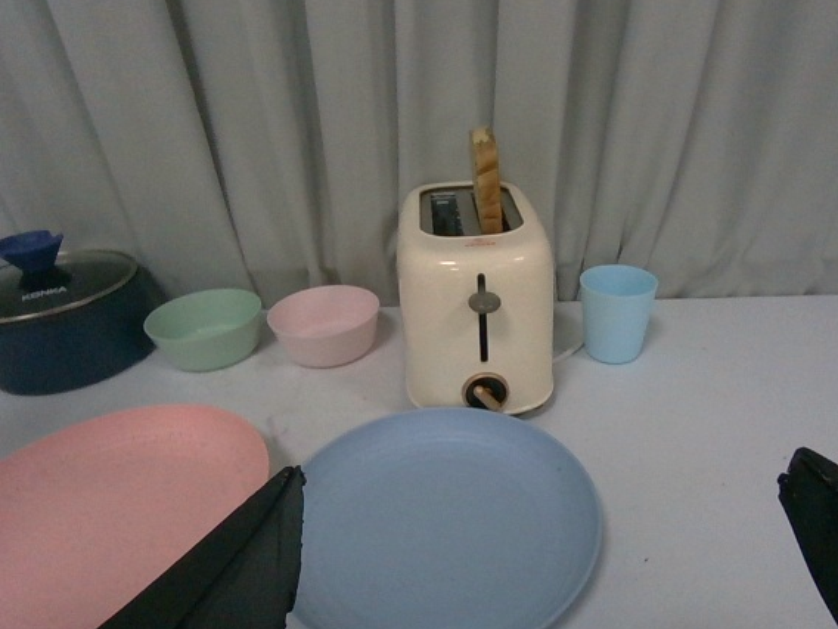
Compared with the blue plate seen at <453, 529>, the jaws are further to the right in the image.
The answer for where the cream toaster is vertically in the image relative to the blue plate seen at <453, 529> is up.
